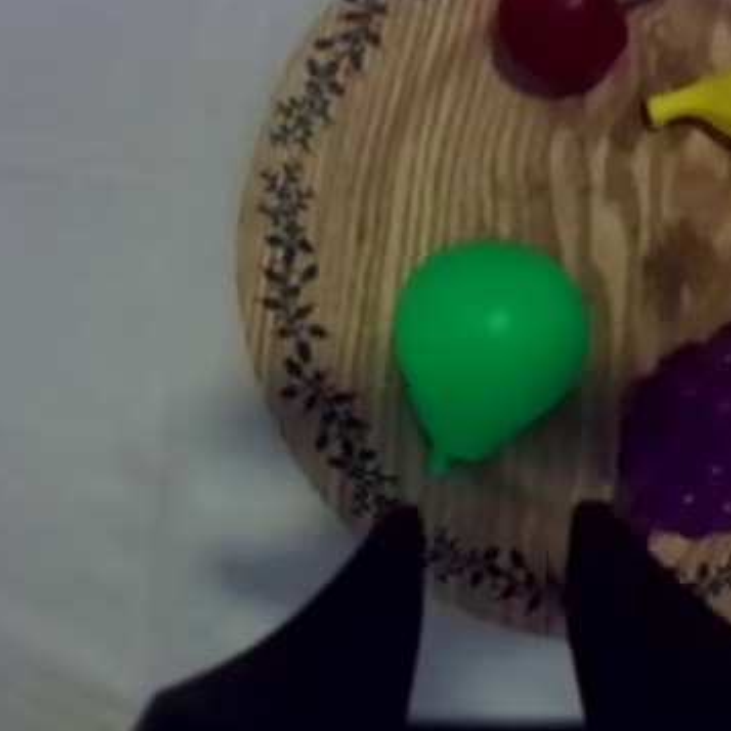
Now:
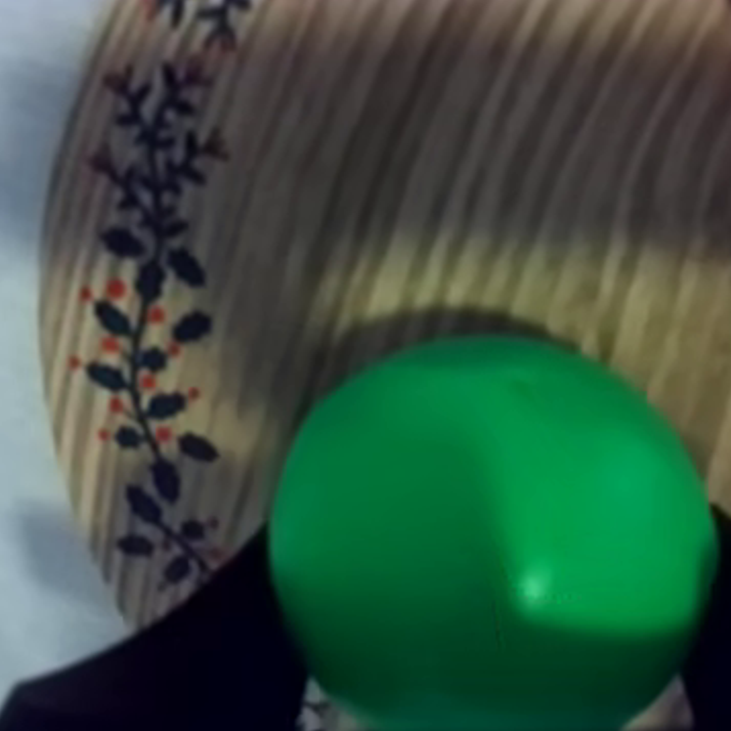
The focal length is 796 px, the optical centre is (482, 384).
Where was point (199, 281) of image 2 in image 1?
[311, 251]
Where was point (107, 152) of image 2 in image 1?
[263, 203]
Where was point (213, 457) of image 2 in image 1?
[325, 336]
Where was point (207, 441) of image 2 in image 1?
[322, 328]
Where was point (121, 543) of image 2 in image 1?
[282, 393]
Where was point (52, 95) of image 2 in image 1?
[230, 192]
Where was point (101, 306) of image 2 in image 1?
[267, 270]
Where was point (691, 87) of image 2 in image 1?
[502, 127]
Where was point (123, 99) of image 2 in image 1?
[267, 180]
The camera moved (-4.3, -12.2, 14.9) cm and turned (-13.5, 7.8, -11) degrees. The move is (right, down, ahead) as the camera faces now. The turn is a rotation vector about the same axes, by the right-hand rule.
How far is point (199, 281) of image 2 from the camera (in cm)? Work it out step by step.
Same point in image 1: (311, 251)
Lens distortion: too large to triangulate
Estimated depth ≈ 13.3 cm
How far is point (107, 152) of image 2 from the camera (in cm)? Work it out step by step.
Same point in image 1: (263, 203)
Lens distortion: too large to triangulate
Estimated depth ≈ 12.2 cm
